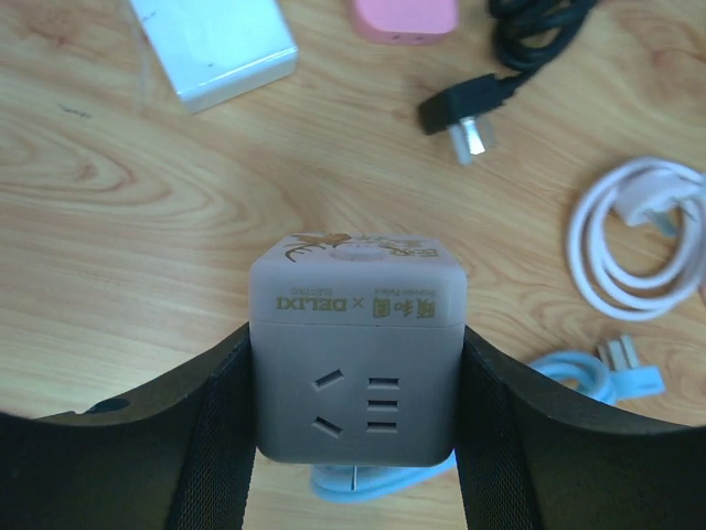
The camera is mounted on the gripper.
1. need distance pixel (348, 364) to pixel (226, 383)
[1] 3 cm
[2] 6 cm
[1] 3 cm
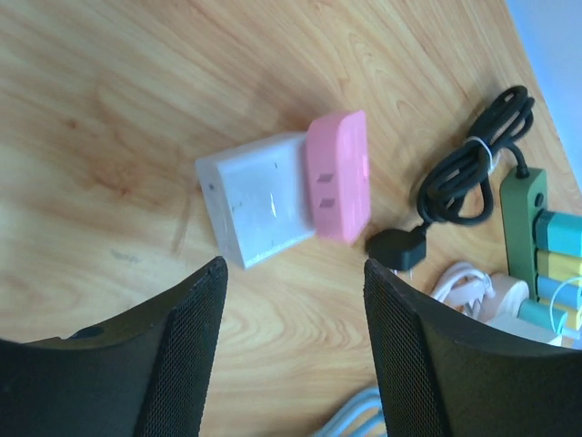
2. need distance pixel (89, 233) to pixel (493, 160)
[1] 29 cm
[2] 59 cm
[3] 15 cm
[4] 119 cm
[1] 29 cm
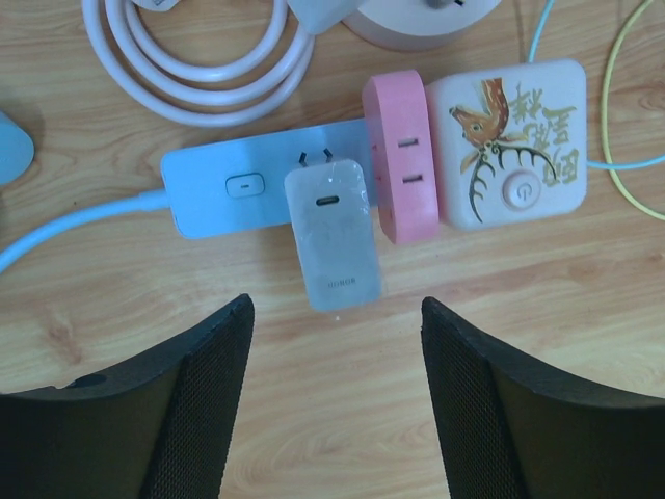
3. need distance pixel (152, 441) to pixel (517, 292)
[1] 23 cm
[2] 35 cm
[1] 23 cm
